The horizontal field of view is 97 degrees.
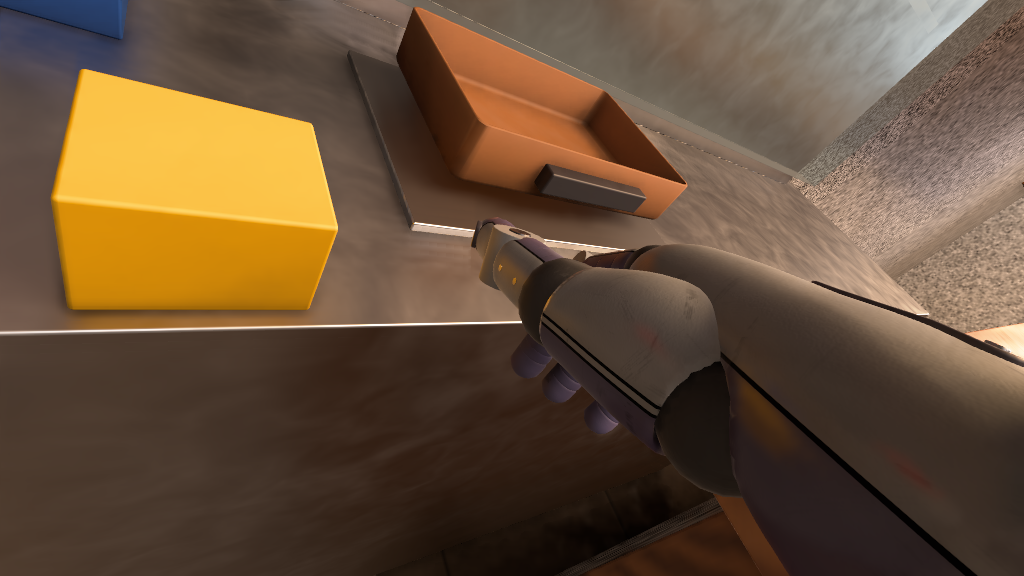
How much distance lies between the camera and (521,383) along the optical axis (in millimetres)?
406

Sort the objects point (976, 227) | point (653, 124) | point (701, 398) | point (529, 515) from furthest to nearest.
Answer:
point (976, 227) > point (529, 515) > point (653, 124) > point (701, 398)

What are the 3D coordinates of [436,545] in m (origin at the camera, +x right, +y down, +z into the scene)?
(-0.167, 0.569, 1.003)

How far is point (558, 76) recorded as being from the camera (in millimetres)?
511

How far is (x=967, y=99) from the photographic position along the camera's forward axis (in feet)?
8.79

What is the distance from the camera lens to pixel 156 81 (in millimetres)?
288

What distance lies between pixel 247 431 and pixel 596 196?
0.31 m

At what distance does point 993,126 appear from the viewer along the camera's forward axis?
3136 mm

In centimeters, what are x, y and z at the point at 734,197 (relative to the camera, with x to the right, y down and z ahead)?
(42.4, -17.3, 86.6)

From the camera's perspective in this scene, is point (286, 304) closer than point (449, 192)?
Yes

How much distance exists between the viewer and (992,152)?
3.52 metres

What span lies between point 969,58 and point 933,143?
80.2 cm

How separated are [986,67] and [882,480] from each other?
12.211 ft

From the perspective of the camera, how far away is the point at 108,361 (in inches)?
7.66

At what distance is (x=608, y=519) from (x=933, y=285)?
687.0cm

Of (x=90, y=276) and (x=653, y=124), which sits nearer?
(x=90, y=276)

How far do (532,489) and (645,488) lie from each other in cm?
84.4

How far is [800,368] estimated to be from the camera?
6.2 cm

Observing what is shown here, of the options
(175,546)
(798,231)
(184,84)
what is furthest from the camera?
(798,231)

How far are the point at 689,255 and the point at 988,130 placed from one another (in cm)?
460.2

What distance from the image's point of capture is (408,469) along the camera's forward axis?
48.1 centimetres

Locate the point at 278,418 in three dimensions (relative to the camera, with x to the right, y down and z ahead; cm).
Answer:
(-14.9, 8.3, 28.9)
